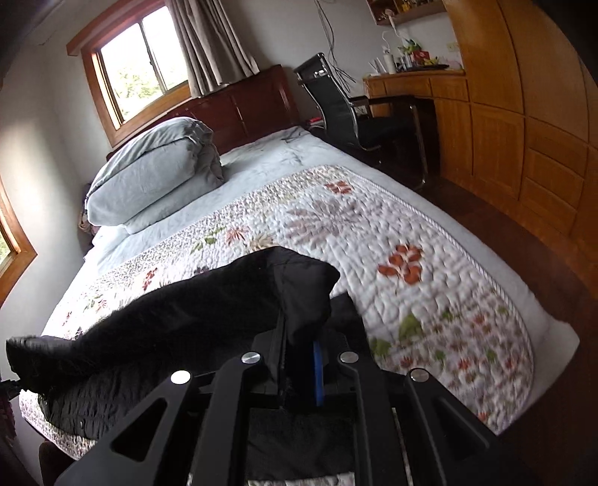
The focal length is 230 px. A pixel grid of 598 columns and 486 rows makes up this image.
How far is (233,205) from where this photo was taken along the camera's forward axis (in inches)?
28.84

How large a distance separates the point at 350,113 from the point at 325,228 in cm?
96.2

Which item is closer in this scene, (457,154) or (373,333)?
(373,333)

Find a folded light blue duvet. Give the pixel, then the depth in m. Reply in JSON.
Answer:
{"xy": [150, 175], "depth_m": 0.873}

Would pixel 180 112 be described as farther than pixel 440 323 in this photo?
Yes

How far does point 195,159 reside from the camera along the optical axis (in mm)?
937

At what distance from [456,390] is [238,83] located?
85.21 inches

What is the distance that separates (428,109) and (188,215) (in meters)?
1.552

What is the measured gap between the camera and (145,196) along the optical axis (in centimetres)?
90.5

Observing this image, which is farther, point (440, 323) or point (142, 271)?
point (142, 271)

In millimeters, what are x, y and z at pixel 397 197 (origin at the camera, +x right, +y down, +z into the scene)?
(213, -122, 455)

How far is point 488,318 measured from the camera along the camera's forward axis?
0.642ft

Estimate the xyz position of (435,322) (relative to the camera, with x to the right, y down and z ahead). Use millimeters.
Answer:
(159, 79, 224)

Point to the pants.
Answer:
(168, 318)

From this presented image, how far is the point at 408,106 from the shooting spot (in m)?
1.081

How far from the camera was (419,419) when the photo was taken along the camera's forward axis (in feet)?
0.148

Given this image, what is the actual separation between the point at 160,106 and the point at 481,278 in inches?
95.49

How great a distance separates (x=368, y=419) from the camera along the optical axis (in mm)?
46

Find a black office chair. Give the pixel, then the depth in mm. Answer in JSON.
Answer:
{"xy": [336, 108], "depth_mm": 1155}

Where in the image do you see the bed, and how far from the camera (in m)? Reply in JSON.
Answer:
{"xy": [374, 243], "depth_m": 0.361}

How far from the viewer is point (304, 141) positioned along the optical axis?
45.76 inches
